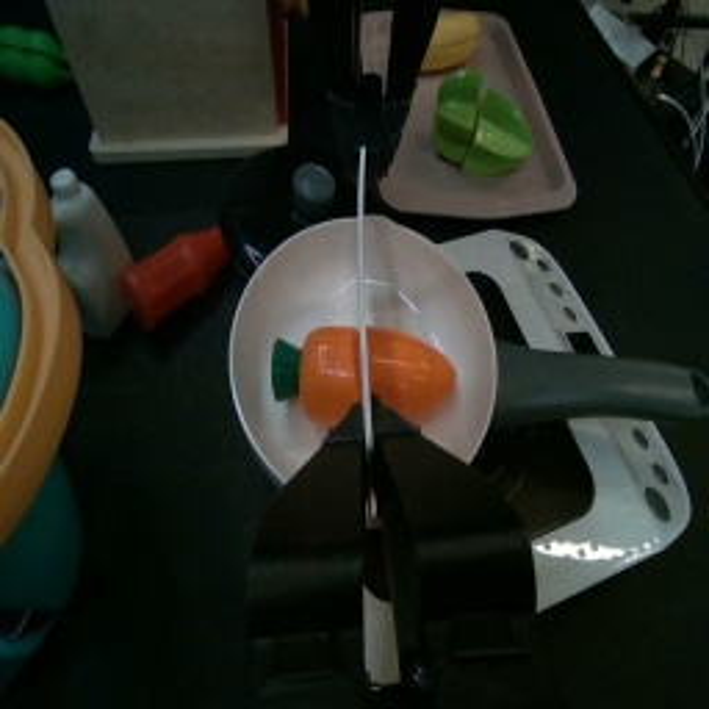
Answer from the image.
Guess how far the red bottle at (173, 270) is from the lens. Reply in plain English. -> From where the picture was taken, the red bottle at (173, 270) is about 23.6cm away.
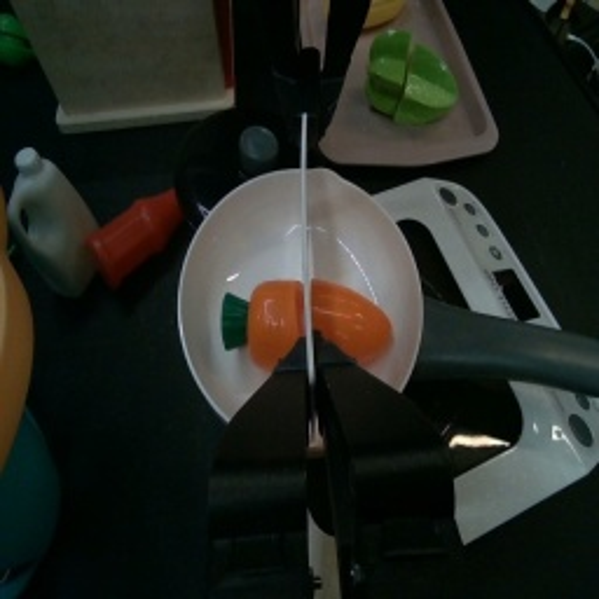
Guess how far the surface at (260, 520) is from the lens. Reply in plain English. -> From where the picture was taken, the surface at (260, 520) is about 7.0cm away.
